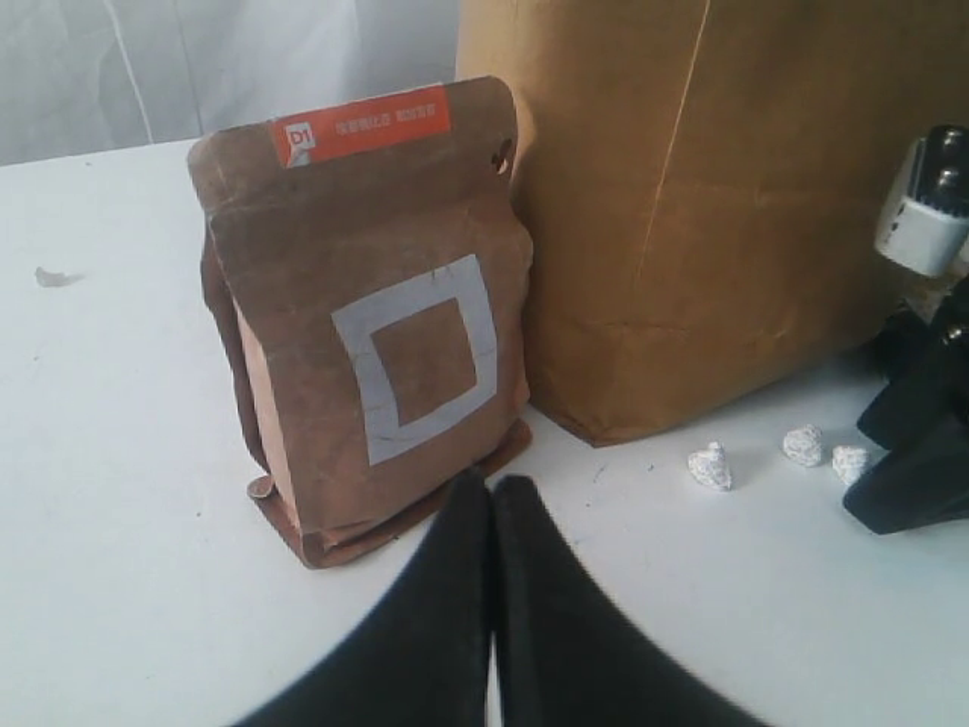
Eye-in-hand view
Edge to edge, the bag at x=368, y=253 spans 116 mm.
